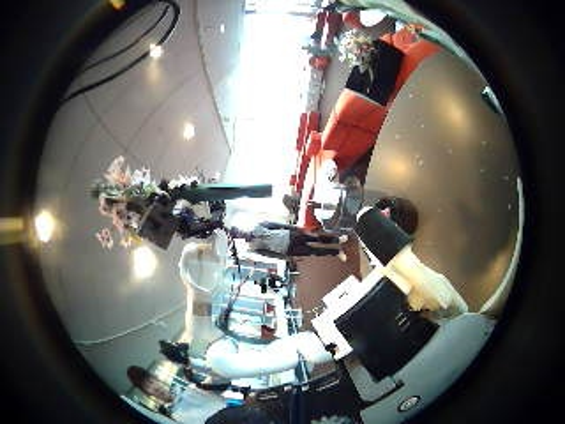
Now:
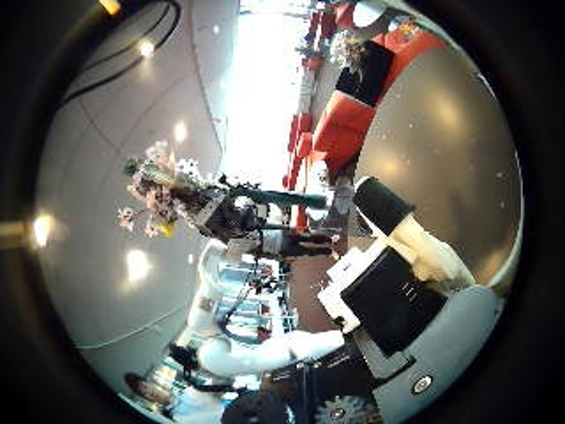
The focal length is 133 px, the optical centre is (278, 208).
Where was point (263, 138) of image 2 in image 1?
[272, 137]
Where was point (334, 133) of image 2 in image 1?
[344, 132]
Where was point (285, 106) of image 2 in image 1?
[291, 106]
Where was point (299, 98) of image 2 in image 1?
[307, 96]
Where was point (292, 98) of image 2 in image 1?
[299, 96]
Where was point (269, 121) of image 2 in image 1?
[277, 119]
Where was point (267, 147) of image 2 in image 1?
[275, 146]
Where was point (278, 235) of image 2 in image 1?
[285, 235]
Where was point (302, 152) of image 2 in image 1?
[311, 151]
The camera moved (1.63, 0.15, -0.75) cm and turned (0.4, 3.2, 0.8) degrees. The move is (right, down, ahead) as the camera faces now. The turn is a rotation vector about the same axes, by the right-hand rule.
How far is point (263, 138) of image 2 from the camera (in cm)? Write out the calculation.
Same point in image 1: (272, 137)
Lens distortion: small
Corrected for the turn = (272, 137) rotated by (-0.4, -3.2, -0.8) degrees = (264, 138)
Parallax in x = 264 - 263 = 1 px, too small to triangulate
Depth by eye ≈ 489.3 cm
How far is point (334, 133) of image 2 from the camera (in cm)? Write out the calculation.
Same point in image 1: (344, 132)
Lens distortion: too large to triangulate
Depth by eye ≈ 131.9 cm
